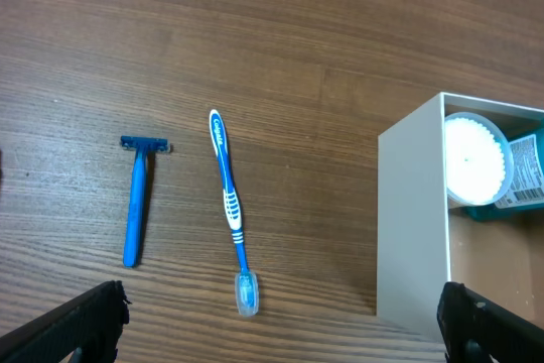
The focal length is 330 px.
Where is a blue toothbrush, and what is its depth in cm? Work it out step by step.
Location: (246, 282)
Edges: (219, 113), (250, 315)
Size in pixels = sqrt((250 - 219)^2 + (315 - 113)^2) = 204 px
Physical size ≈ 18.4 cm
Depth = focal length * physical size / size in pixels = 330 * 18.4 / 204 = 29.8 cm
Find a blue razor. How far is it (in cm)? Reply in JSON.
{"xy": [147, 145], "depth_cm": 28.8}
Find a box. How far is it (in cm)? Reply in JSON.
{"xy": [528, 258], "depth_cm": 35.6}
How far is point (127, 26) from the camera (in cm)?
32.0
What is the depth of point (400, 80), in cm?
37.2
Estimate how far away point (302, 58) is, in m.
0.352
